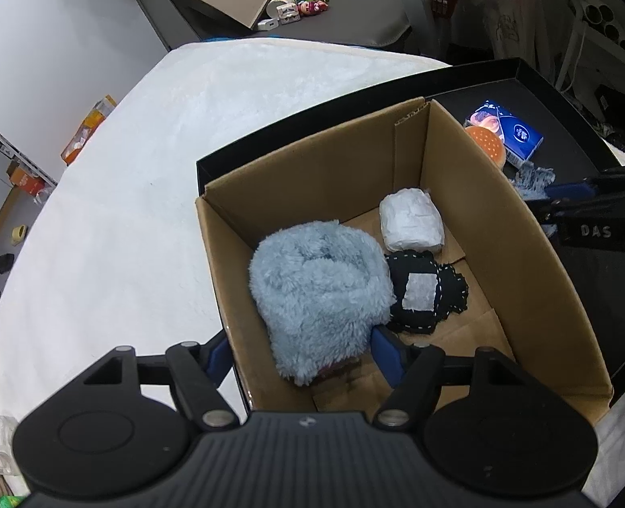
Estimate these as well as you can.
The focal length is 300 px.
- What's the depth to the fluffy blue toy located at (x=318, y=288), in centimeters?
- Approximately 14.7 cm
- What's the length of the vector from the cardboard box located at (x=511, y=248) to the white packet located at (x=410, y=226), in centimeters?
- Approximately 7.0 cm
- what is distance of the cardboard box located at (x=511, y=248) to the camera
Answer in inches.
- Approximately 5.6 in
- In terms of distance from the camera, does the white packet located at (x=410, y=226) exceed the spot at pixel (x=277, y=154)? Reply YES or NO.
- YES
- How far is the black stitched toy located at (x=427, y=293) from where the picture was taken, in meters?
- Approximately 0.182 m
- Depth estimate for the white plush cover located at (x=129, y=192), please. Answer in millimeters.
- Approximately 339 mm
